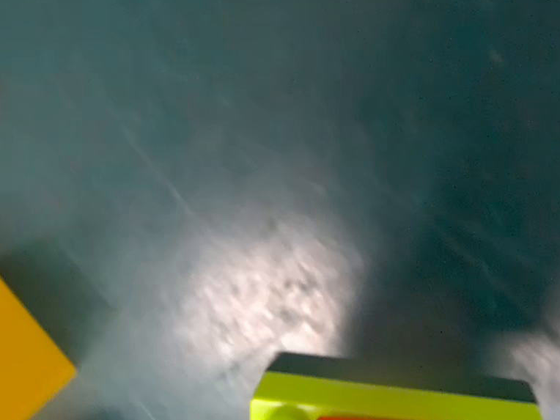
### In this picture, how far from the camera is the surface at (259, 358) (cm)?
Around 12cm

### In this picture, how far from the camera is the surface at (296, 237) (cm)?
Around 11cm

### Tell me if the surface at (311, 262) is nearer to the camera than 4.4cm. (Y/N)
N

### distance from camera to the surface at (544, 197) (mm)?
Around 92mm

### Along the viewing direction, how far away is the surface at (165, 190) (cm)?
Around 11cm

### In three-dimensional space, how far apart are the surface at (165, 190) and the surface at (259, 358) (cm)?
Around 4cm

